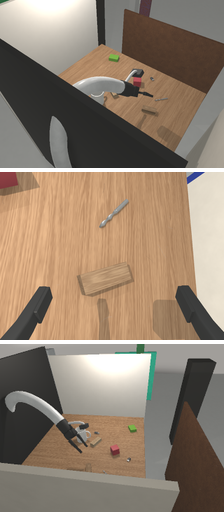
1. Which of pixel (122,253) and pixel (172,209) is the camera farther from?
Pixel (172,209)
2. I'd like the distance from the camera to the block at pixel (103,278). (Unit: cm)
23.5cm
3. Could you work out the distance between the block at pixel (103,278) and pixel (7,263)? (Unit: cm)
12.9cm
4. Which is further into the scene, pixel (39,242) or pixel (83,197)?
Pixel (83,197)
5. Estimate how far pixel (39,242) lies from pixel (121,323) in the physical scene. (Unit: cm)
17.8cm
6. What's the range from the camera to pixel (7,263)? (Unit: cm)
20.8cm
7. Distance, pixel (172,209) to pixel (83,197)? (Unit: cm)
20.2cm
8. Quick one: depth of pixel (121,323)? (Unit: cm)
25.8cm
